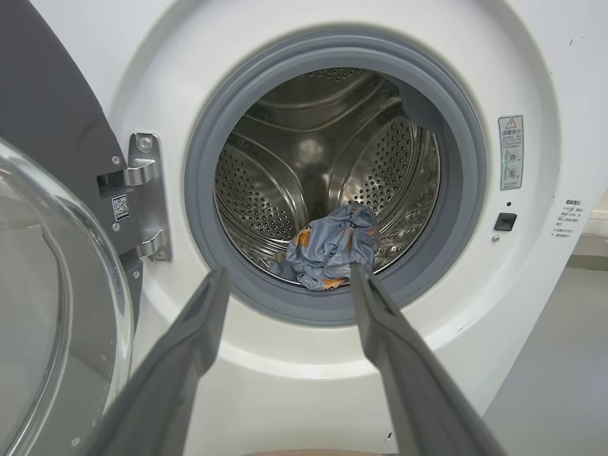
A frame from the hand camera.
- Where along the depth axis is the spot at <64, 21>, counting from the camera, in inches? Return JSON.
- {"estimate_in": 8.4}
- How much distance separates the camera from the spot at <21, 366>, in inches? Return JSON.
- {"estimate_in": 7.2}
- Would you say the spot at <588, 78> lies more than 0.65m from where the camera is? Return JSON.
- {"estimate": false}
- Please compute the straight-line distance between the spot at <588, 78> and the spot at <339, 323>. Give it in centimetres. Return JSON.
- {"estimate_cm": 35.4}
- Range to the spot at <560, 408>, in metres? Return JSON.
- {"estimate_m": 0.621}
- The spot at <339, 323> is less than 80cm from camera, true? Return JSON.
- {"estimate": true}
